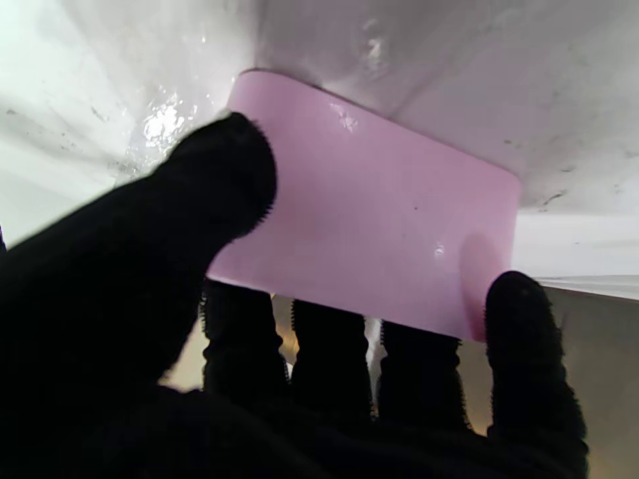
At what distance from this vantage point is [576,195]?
0.128m

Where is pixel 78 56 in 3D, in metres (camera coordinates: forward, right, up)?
(0.131, -0.085, 0.064)

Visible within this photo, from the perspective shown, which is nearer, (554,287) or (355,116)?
(355,116)

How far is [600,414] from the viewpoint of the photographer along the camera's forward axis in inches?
10.72

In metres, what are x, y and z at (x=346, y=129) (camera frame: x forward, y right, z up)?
(0.106, 0.008, 0.032)

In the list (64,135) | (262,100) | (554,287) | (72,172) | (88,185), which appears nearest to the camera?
(262,100)

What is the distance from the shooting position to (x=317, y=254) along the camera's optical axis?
0.099 metres

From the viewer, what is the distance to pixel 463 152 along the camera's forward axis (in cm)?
12.0

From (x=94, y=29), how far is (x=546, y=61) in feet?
0.401

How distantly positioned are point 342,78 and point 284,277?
5.6 centimetres

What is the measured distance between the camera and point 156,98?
14.8 centimetres

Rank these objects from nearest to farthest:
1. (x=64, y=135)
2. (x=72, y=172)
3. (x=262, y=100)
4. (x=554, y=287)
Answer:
(x=262, y=100) → (x=64, y=135) → (x=554, y=287) → (x=72, y=172)

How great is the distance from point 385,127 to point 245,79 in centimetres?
4.2

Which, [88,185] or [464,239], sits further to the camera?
[88,185]

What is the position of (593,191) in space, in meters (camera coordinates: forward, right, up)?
(0.121, 0.094, 0.017)

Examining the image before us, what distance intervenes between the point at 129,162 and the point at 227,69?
0.205 m

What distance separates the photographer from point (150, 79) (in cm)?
13.2

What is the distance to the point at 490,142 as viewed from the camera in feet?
0.357

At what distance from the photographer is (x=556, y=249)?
7.93 inches

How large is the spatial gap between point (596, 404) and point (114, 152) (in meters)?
0.414

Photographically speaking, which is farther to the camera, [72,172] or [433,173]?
[72,172]

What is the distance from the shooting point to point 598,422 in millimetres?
272

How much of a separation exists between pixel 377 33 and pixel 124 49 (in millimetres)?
85
